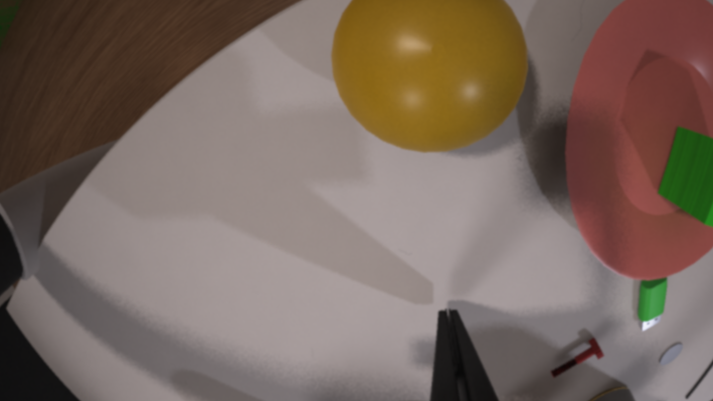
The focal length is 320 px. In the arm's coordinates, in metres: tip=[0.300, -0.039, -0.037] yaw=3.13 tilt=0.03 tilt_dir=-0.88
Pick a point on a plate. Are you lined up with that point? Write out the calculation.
Plate: at (640, 121)
Going straight down, the gripper lands at: (445, 305)
Offset right in the picture ≈ 0.088 m
Offset up in the picture ≈ 0.097 m
Picture right, in the arm's axes = (cos(yaw), sin(yaw)) = (cos(3.13), sin(3.13)) = (-1.000, 0.012)
Picture up, in the arm's axes = (-sin(yaw), cos(yaw)) = (-0.012, -1.000)
Move = offset right × picture right + offset up × picture up = 0.088 × (-1.000, 0.012) + 0.097 × (-0.012, -1.000) = (-0.089, -0.096) m
Target = tip + move = (0.300, -0.039) + (-0.089, -0.096) = (0.211, -0.135) m
Length of the move = √((-0.089)² + (-0.096)²) = 0.131 m
Lined up (within 0.02 m)? 0.131 ≥ 0.02, so no
